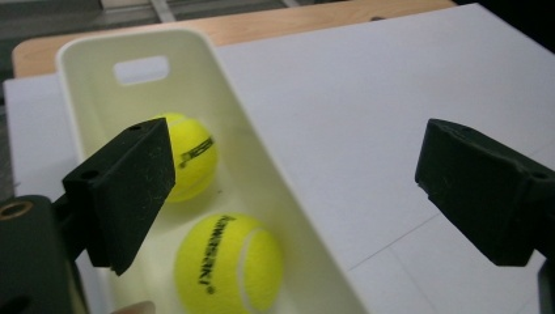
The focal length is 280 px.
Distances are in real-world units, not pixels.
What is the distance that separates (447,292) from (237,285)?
17.5cm

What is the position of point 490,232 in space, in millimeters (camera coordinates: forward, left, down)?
(67, -51, 18)

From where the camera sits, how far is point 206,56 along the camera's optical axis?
217 millimetres

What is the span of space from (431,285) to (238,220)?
16.6cm

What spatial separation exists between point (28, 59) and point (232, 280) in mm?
361

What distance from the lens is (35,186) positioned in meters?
0.227

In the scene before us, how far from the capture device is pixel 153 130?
0.272ft

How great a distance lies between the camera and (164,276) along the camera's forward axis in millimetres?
200

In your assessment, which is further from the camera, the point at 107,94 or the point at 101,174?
the point at 107,94

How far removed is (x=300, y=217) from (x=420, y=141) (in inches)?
9.13

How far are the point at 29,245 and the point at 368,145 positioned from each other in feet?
0.970

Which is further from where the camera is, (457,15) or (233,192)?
(457,15)

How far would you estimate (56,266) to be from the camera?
4.6 cm

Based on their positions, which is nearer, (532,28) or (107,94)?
(107,94)

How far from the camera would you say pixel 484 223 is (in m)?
0.069

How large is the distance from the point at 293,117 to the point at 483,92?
30.6 centimetres

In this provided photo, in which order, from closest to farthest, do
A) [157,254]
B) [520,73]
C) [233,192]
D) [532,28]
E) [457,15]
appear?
[157,254] < [233,192] < [520,73] < [457,15] < [532,28]

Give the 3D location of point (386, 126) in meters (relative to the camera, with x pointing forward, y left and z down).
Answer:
(0.330, -0.129, -0.035)

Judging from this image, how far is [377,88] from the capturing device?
0.370 metres

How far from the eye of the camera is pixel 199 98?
0.848 ft

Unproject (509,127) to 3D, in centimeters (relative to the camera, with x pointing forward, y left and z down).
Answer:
(37.2, -31.0, -3.9)

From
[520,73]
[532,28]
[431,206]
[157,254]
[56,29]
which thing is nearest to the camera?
[157,254]

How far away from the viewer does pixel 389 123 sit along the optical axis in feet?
1.096
